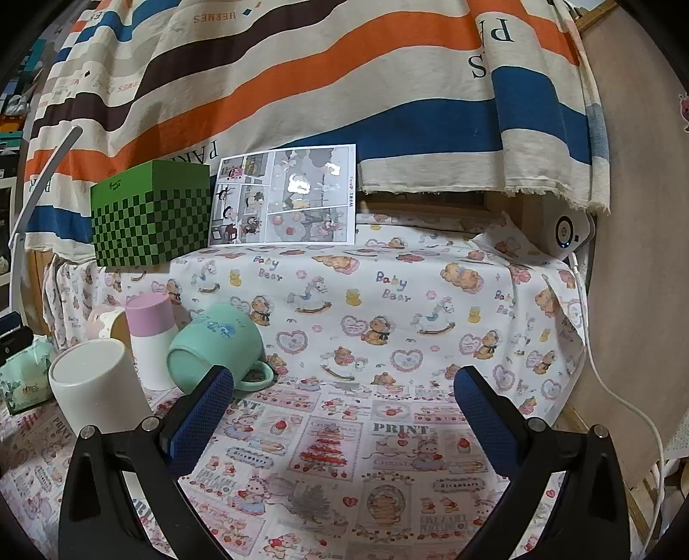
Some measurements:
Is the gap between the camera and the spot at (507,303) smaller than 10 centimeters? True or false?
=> False.
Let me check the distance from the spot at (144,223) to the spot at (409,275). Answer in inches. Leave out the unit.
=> 13
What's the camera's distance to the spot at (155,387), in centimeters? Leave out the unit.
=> 25
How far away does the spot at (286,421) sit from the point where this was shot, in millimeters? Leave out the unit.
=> 240
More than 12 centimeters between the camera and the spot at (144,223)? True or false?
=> True.
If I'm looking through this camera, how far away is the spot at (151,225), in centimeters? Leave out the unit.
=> 26
